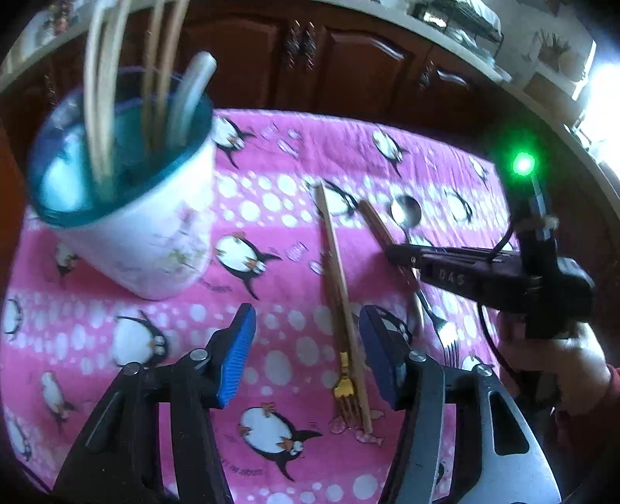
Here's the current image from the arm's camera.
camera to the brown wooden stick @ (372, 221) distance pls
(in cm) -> 24.2 cm
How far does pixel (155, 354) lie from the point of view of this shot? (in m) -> 0.135 m
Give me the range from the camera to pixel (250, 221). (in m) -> 0.213 m
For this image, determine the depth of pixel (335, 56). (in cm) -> 50.2 cm
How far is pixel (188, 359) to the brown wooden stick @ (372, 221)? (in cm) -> 21.6 cm
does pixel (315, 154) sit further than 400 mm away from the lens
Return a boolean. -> False
